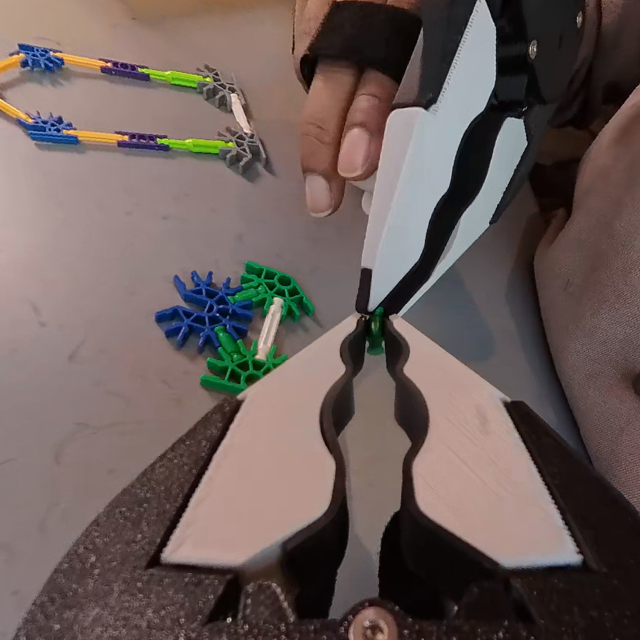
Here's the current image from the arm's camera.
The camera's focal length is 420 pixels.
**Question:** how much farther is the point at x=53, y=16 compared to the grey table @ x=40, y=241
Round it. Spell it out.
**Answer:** Eight centimetres.

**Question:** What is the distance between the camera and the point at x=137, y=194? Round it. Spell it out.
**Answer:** Twenty-two centimetres.

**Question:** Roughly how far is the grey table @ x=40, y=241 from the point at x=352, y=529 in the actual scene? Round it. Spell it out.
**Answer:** Seventeen centimetres.

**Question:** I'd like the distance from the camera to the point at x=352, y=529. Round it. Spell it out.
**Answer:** Fifteen centimetres.

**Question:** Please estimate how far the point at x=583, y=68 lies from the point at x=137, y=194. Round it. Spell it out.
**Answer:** Thirty-one centimetres.

